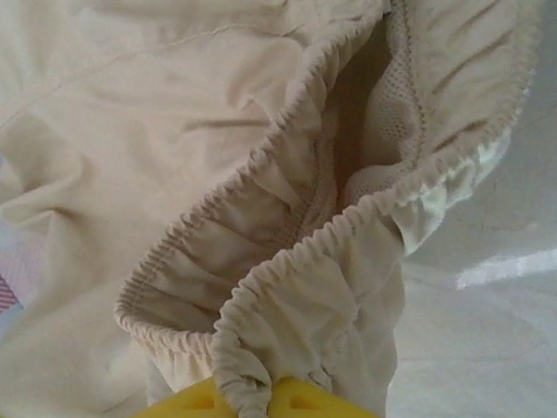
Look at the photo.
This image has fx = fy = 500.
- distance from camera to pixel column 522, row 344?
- 18.7 cm
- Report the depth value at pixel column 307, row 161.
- 13.5 cm
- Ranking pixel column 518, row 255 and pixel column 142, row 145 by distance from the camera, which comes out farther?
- pixel column 142, row 145
